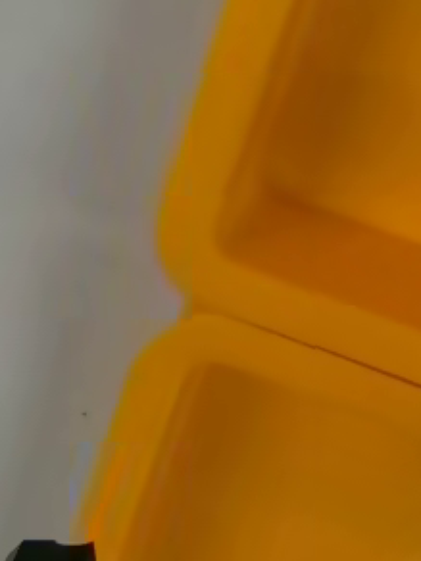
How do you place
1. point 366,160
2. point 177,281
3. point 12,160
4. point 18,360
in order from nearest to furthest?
point 177,281
point 366,160
point 12,160
point 18,360

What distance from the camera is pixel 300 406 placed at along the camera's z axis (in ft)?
0.981

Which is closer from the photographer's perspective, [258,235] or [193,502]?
[258,235]

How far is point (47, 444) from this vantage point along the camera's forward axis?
327 millimetres

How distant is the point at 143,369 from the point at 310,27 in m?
0.124

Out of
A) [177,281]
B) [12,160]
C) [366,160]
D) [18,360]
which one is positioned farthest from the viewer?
[18,360]

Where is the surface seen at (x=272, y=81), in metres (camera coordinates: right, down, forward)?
(0.017, -0.054, 0.202)

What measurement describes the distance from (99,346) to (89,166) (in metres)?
0.073

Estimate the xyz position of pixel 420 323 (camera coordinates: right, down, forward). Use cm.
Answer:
(6.0, 1.2, 21.7)

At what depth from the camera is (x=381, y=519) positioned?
0.311 meters

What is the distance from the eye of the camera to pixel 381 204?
26.4 centimetres

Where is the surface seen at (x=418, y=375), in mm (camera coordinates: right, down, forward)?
(59, 27, 216)

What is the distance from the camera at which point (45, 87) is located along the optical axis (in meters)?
0.270

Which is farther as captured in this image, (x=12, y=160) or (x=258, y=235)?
(x=12, y=160)

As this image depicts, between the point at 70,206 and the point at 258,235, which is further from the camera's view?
the point at 70,206

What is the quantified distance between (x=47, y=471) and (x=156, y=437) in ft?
0.368

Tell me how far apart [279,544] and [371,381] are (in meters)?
0.133

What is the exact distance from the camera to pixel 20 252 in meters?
0.296

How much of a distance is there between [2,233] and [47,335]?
0.044 m

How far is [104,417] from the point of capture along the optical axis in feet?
1.042

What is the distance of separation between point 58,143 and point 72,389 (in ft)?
0.329

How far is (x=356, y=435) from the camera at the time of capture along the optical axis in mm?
299

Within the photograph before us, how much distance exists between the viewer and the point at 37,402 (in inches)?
12.60
